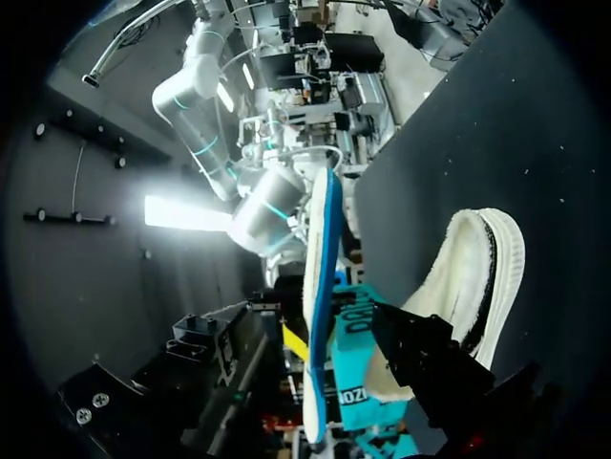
As far as I can tell, the surface at (x=331, y=232) is 0.10m from the camera.
Comparing how far the surface at (x=185, y=169) and the surface at (x=249, y=90) are from the camera, the nearer is the surface at (x=185, y=169).
Checking the surface at (x=347, y=391) against the surface at (x=309, y=116), the farther from the camera turns out to be the surface at (x=309, y=116).
The camera is separated from the surface at (x=360, y=159) by 2.93m.
From the viewpoint of this photo, the surface at (x=272, y=295) is 0.23m away.
Between the surface at (x=185, y=169) and the surface at (x=309, y=116), the distance is 2.38m.
The surface at (x=347, y=391) and the surface at (x=249, y=90) are 6.58m apart.
